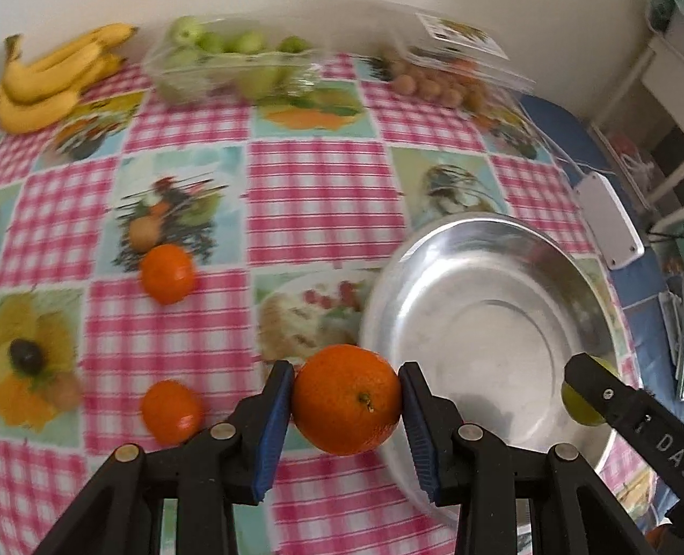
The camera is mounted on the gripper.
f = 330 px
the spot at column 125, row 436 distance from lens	15.4 cm
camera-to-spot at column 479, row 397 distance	20.7 cm
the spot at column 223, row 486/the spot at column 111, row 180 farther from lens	The spot at column 111, row 180
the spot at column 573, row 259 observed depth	23.8 cm
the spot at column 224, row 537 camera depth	4.1 cm
